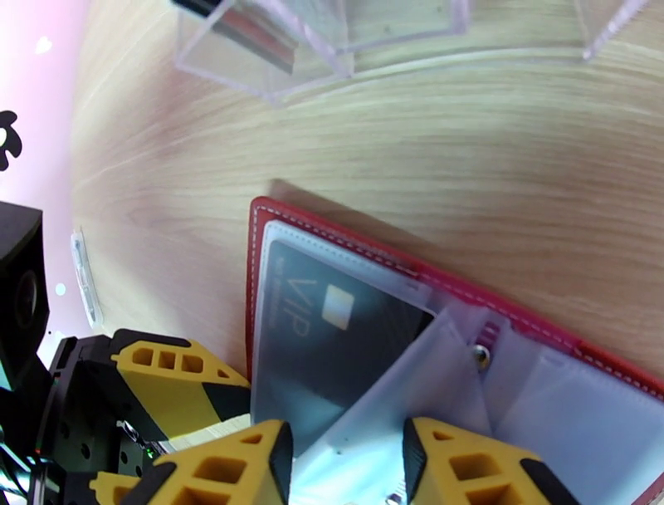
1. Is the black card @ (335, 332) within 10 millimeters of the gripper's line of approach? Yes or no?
no
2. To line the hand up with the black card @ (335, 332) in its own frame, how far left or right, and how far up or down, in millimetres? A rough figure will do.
4 millimeters left, 23 millimeters up
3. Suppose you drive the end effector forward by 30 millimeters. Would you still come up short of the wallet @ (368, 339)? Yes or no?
no
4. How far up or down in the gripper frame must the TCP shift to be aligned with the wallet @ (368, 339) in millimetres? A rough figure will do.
25 millimeters up
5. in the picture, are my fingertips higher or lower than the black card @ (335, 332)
lower
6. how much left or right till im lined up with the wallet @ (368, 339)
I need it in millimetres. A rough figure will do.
4 millimeters right
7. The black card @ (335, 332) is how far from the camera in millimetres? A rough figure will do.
around 95 millimeters
